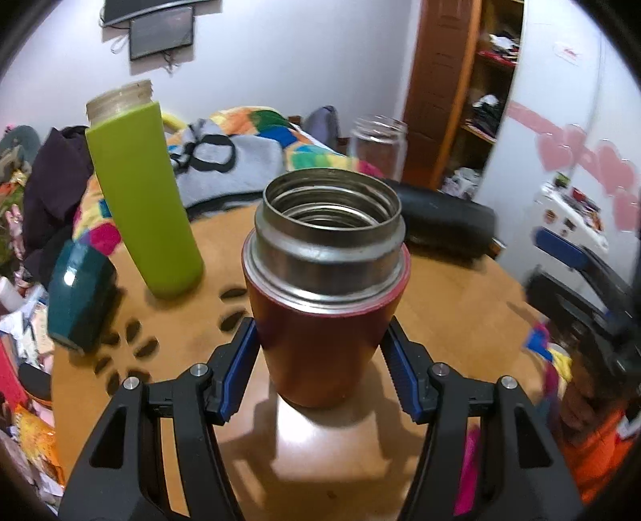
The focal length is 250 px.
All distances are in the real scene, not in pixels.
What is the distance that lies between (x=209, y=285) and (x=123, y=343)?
10.3 cm

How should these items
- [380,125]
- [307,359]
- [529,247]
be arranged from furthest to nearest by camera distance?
[529,247]
[380,125]
[307,359]

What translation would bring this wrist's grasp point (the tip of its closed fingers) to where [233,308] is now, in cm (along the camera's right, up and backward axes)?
(-7.3, -0.7, -6.5)

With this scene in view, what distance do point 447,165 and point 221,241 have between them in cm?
155.5

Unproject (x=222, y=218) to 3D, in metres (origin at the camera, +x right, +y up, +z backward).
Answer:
(-0.124, 0.051, -0.291)

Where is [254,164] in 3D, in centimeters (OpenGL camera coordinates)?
(-13.3, 18.9, -45.8)

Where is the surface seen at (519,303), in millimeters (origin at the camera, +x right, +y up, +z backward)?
(225, -50, -208)

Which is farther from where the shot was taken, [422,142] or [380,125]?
[422,142]

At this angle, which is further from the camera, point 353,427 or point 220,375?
point 353,427

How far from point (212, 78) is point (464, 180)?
177.3 cm

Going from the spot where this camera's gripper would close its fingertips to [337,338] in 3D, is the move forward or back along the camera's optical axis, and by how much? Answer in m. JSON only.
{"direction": "back", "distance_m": 0.053}

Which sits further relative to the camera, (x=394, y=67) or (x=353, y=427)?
(x=394, y=67)

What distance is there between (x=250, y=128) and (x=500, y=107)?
56.38 inches

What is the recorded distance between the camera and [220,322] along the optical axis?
0.18m

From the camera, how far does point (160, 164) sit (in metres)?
0.14

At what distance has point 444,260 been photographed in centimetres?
25.1

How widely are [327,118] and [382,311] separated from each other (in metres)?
1.84

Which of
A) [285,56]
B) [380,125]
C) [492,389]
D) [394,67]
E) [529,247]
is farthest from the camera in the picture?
[394,67]

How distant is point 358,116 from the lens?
6.451 ft

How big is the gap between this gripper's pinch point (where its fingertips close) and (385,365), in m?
0.07

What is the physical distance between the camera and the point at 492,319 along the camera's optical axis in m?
0.19

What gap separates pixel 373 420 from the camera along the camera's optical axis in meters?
0.13

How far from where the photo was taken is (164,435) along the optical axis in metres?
0.11

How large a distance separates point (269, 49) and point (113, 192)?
1742 millimetres

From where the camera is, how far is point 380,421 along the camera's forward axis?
0.435 ft

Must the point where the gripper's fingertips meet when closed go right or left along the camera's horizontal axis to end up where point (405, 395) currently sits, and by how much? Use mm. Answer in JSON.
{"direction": "right", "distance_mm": 30}

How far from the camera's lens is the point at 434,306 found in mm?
205
